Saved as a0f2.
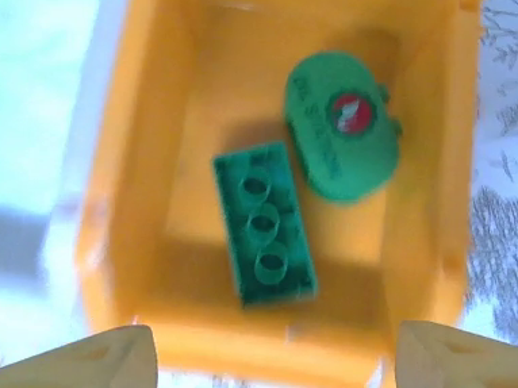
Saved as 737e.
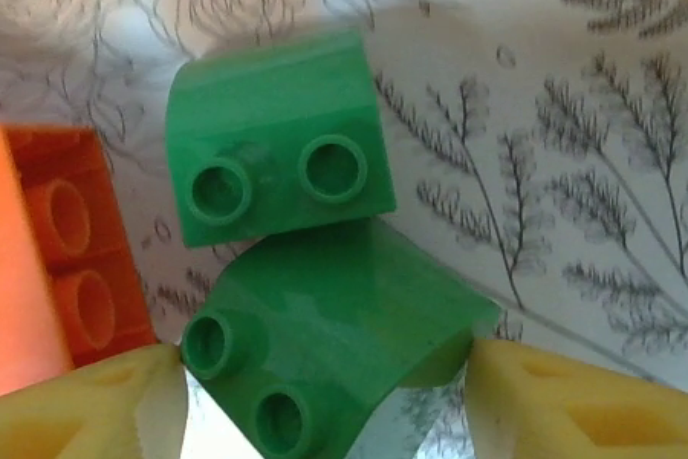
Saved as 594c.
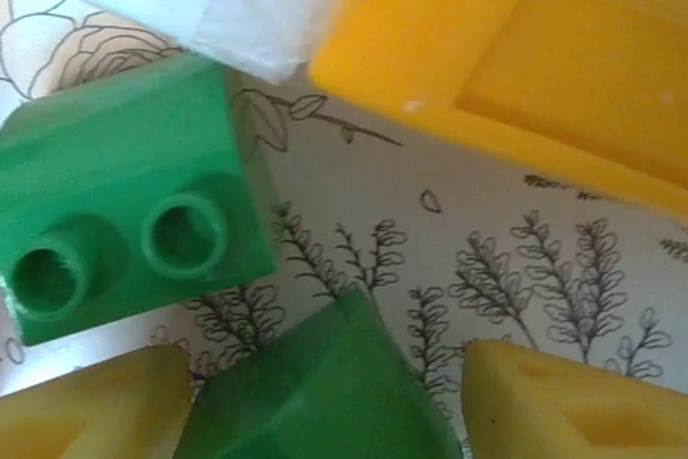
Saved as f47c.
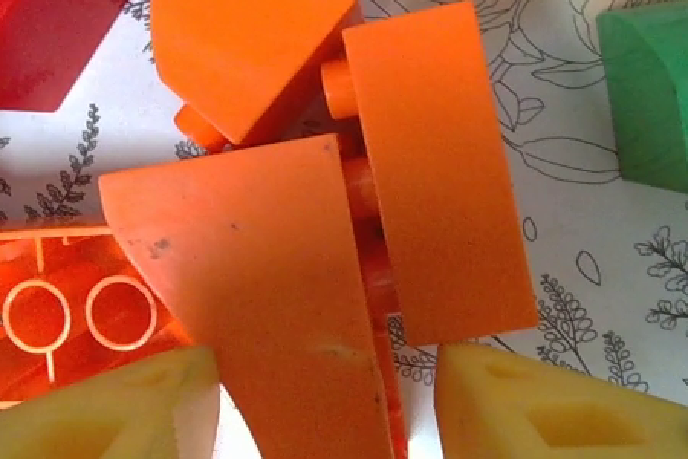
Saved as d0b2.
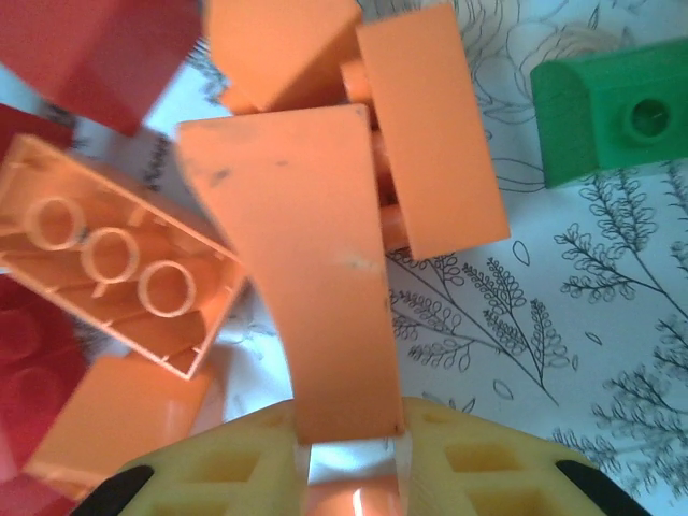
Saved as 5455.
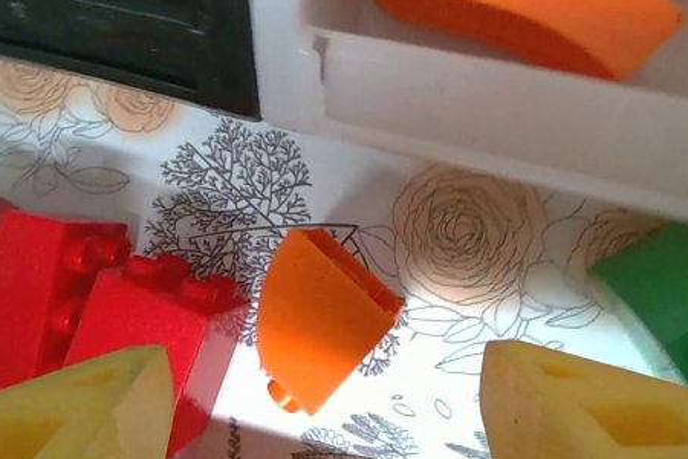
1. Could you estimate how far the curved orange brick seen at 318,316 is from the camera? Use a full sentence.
Seen from the camera, the curved orange brick seen at 318,316 lies at a depth of 0.134 meters.
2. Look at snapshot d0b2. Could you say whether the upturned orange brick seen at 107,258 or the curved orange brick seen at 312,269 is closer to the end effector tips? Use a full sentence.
Considering the upturned orange brick seen at 107,258 and the curved orange brick seen at 312,269, the one nearest the gripper tips turns out to be the curved orange brick.
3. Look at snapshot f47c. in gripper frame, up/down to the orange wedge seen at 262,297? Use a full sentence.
The up/down move of the end effector in its own frame that lines it up with the orange wedge seen at 262,297 is 0.013 meters up.
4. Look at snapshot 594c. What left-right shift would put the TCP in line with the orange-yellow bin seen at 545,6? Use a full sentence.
Measured sideways from the fingers, the position of the orange-yellow bin seen at 545,6 is 0.019 meters right.
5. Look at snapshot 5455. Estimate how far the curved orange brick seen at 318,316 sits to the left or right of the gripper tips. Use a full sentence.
Centering the tool tip on the curved orange brick seen at 318,316 calls for a sideways translation of 0.001 meters left.
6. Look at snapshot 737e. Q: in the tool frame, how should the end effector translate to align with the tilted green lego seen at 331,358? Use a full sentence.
In the wrist camera view, aligning the jaws with the tilted green lego seen at 331,358 takes a move of 0.000 meters right and 0.012 meters up.
